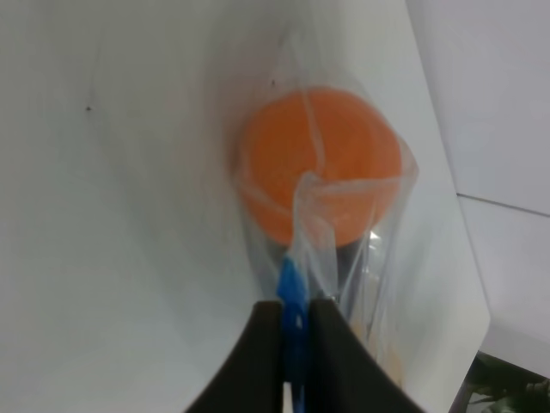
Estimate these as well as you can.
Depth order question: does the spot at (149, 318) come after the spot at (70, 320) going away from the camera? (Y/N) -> Y
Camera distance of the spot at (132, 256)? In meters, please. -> 0.210 metres
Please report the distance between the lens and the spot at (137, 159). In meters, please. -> 0.199 metres
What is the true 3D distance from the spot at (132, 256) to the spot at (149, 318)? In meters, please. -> 0.032 metres
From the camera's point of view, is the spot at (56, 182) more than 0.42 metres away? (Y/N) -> N
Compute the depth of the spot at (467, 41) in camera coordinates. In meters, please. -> 0.338 metres
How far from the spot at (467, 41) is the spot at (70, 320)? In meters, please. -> 0.286 metres
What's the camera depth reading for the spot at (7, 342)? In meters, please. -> 0.180 metres
